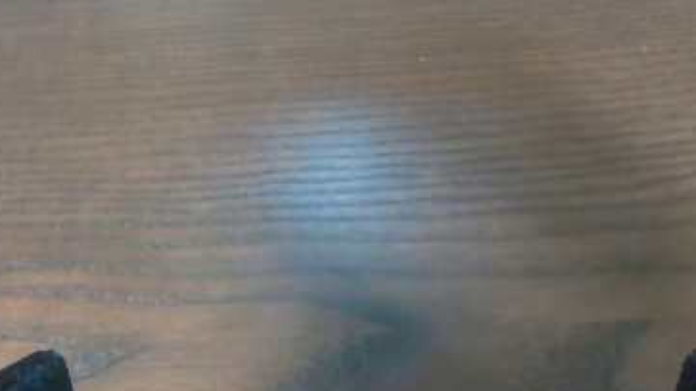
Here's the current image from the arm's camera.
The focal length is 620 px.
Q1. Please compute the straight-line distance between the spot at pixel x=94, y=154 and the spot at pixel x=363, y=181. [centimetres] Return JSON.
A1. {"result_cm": 10.0}

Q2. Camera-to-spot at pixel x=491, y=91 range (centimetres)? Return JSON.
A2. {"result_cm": 24.0}

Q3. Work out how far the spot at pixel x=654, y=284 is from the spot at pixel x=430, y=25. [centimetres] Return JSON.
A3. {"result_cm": 13.3}

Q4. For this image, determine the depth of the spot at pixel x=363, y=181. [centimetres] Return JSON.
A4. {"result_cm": 22.2}

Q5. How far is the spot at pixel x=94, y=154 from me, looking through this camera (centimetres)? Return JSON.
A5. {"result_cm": 23.2}

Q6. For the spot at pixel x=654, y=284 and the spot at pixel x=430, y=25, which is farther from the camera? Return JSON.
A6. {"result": "spot at pixel x=430, y=25"}

